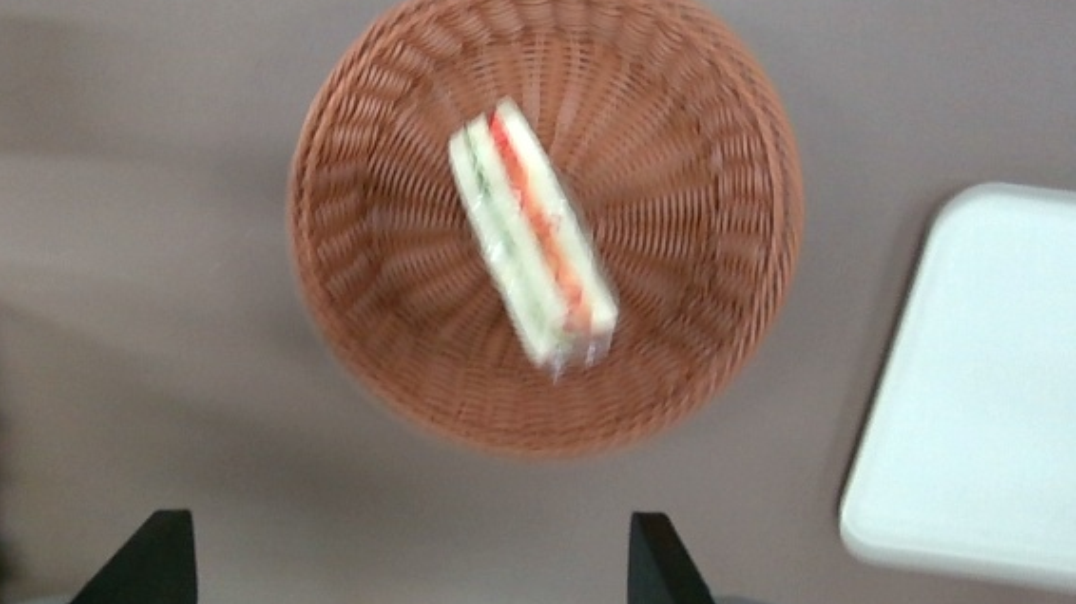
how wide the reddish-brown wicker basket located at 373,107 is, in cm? 28.7
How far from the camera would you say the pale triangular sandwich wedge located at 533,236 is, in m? 0.381
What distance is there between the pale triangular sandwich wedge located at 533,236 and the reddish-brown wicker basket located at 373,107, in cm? 13.0
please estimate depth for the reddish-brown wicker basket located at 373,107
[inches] 17.0
